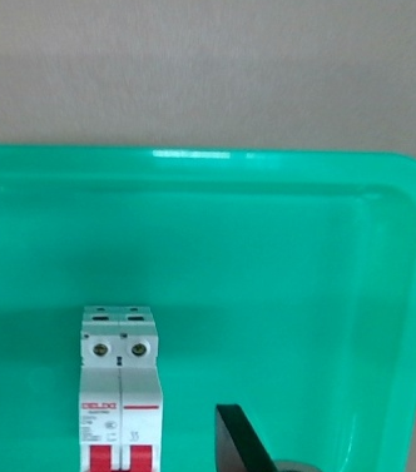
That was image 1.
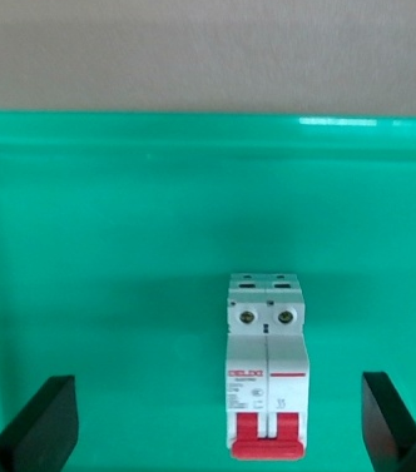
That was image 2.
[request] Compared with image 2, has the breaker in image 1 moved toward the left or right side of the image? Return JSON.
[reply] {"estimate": "left"}
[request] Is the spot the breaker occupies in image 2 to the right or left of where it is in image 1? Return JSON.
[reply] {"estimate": "right"}
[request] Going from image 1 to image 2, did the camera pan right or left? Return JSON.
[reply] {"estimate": "left"}
